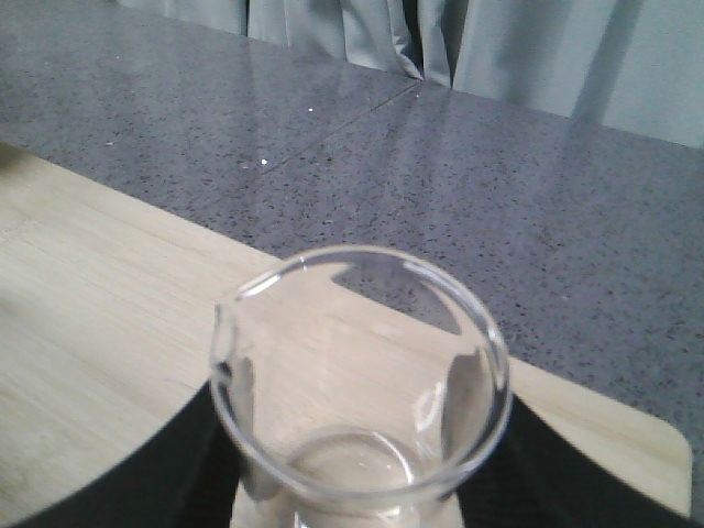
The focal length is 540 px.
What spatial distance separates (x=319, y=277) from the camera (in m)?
0.102

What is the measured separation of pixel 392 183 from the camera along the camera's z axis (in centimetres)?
31.7

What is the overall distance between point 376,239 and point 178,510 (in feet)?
0.667

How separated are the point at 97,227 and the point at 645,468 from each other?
0.678 feet

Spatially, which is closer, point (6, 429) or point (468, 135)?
point (6, 429)

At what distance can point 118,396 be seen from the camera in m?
0.151

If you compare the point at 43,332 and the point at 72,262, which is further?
the point at 72,262

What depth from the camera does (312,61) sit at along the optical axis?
1.689 ft

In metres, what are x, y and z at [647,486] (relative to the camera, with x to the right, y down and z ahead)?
(0.076, 0.061, 0.141)

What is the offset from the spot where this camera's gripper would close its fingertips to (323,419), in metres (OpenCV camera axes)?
(-0.009, 0.009, 0.015)

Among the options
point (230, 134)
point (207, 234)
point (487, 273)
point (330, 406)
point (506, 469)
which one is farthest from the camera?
point (230, 134)

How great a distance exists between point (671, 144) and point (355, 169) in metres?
0.258

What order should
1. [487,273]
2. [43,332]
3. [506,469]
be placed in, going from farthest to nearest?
[487,273] > [43,332] > [506,469]

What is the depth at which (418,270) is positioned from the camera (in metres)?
0.104

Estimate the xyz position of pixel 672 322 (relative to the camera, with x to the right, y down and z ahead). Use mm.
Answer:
(135, 30, 232)

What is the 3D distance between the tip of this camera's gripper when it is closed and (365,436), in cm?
1.7

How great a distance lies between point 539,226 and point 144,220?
19.8cm

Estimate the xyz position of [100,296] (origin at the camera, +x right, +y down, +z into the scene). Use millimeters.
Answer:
(-87, 15, 184)

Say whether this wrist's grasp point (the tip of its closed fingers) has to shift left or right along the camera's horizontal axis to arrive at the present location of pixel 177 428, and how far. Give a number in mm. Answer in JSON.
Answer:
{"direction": "left", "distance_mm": 29}

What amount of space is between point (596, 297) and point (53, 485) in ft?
0.704

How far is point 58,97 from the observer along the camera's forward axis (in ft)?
1.233

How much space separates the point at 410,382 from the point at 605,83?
16.67 inches

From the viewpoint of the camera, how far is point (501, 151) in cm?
37.3

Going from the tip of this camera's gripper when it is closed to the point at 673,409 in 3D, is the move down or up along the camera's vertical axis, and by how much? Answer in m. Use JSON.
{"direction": "down", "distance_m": 0.023}

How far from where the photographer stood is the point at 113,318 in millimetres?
176

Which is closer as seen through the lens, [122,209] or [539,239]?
[122,209]

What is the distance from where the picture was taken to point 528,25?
44.4 cm
